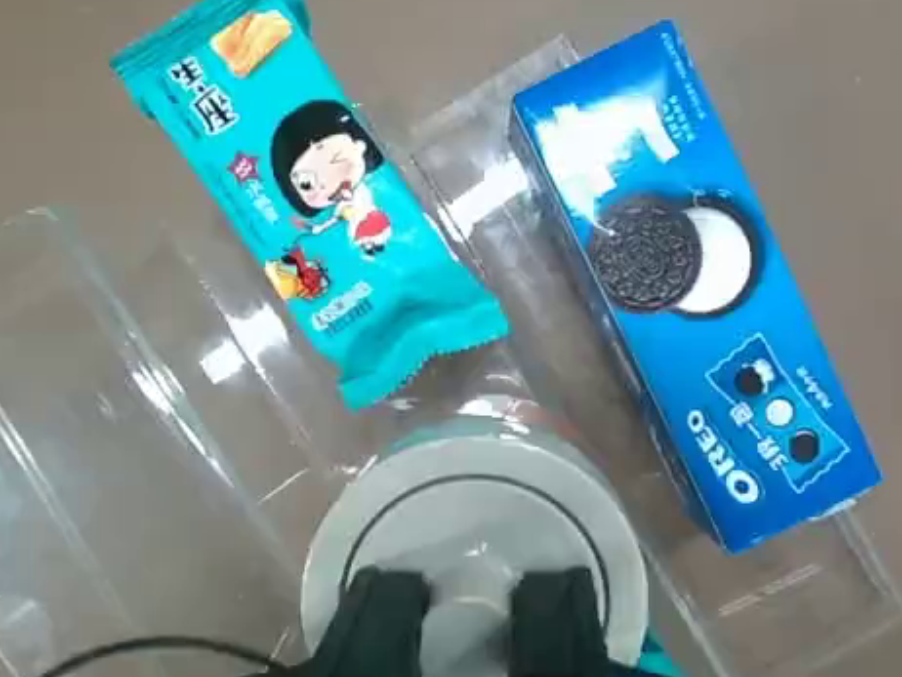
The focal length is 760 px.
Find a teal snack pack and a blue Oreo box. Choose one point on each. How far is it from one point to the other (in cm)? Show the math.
Teal snack pack: at (235, 79), depth ≈ 20.7 cm
Blue Oreo box: at (668, 242), depth ≈ 25.4 cm
Offset in the image plane ≈ 13.4 cm
Depth offset = 25.4 − 20.7 = 4.7 cm
Total distance = √(offset in the image plane² + depth offset²) = √(13.4² + 4.7²) = 14.2 cm
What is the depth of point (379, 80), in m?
0.33
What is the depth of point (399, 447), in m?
0.17
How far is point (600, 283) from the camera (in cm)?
25.6
